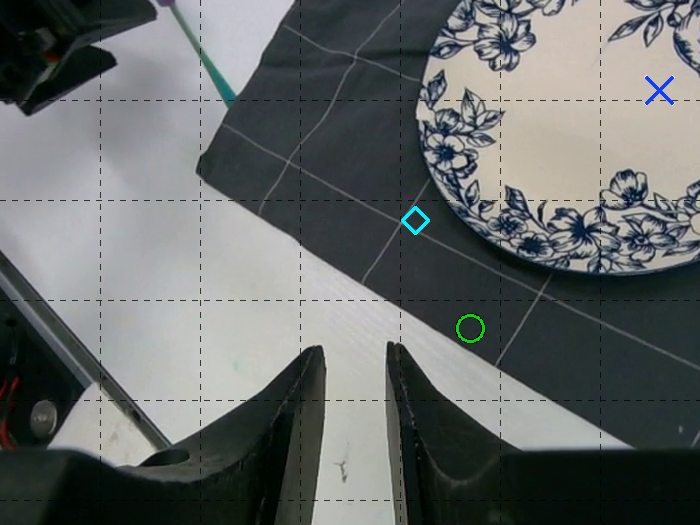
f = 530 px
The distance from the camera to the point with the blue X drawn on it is 28cm.
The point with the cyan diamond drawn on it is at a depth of 33cm.
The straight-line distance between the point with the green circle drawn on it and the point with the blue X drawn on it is 16cm.
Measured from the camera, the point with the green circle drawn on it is 30cm away.
